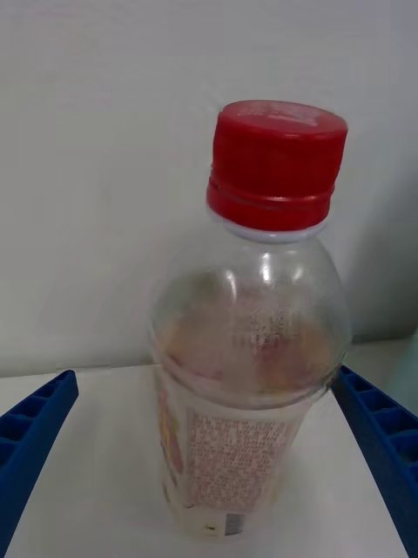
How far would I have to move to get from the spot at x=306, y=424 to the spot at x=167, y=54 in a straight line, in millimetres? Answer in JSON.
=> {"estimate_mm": 235}
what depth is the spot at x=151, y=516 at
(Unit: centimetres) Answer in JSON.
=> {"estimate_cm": 19.0}
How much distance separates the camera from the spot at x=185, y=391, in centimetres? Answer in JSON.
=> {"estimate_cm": 10.3}
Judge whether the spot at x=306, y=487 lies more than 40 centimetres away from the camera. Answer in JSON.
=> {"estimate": false}
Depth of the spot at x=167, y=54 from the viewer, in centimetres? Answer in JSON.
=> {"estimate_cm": 14.9}
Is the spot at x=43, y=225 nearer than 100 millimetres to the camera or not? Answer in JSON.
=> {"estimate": false}
